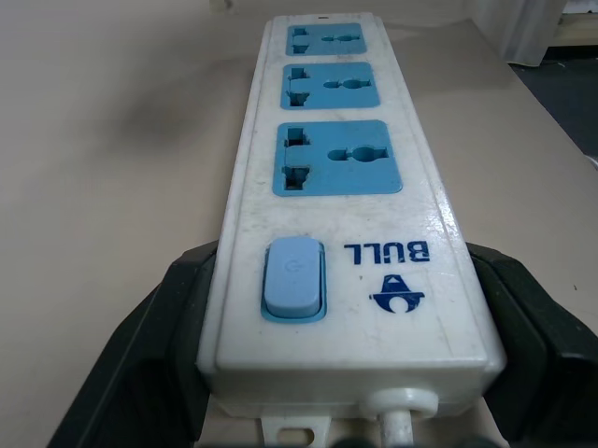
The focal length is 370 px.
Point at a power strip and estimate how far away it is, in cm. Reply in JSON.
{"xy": [348, 310], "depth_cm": 7.0}
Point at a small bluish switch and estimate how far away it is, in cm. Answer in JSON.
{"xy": [293, 261], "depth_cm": 7.5}
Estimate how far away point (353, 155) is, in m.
0.105
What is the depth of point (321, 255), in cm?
7.9
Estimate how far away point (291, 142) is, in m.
0.113
